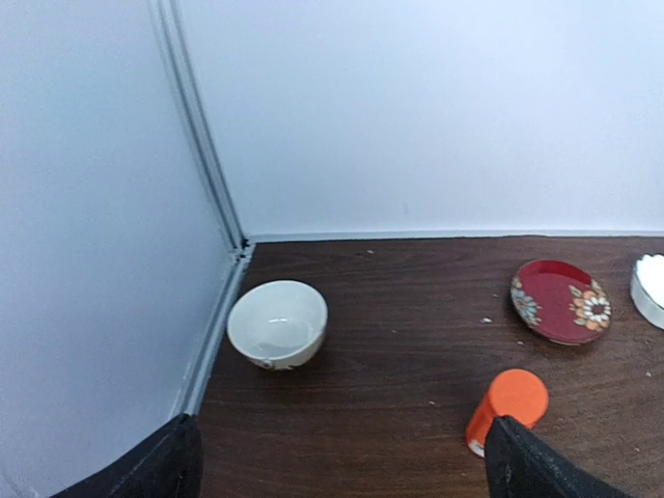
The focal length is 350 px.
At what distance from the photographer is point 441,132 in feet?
1.583

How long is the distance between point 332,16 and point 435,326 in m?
0.434

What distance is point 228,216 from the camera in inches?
23.54

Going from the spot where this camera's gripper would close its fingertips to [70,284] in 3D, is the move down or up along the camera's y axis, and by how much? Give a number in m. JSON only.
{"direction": "up", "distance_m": 0.029}

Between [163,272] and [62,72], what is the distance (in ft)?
0.916

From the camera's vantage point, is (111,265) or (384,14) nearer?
(111,265)

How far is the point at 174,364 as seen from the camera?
0.425 meters

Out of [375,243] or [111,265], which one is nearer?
[111,265]

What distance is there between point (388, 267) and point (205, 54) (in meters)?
0.425

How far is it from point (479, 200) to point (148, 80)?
0.538 meters

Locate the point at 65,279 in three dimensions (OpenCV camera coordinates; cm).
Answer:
(-26.1, 1.9, 26.0)

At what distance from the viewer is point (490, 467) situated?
3.44 inches

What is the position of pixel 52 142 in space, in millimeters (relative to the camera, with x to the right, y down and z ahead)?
(-269, -109, 236)

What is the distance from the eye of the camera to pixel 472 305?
1.502 ft

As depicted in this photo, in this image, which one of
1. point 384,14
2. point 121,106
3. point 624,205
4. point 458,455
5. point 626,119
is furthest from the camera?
point 624,205

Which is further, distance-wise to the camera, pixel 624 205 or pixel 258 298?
pixel 624 205

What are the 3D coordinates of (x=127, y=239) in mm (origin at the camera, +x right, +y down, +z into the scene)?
(-249, -24, 354)

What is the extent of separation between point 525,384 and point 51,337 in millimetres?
419

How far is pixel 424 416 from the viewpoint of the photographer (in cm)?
35.1

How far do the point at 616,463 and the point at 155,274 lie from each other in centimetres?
60.1

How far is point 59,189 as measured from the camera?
0.251 meters

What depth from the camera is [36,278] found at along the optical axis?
0.225 meters

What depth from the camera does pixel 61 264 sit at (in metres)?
0.255

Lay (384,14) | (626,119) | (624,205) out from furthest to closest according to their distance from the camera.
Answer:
(624,205) > (626,119) > (384,14)

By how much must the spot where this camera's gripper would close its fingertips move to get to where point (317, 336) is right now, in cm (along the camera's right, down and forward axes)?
(-2.7, 3.1, 27.9)

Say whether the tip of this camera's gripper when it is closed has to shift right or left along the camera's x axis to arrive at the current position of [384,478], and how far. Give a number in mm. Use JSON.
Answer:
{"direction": "right", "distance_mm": 42}

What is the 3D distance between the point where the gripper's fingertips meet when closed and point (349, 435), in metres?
0.287
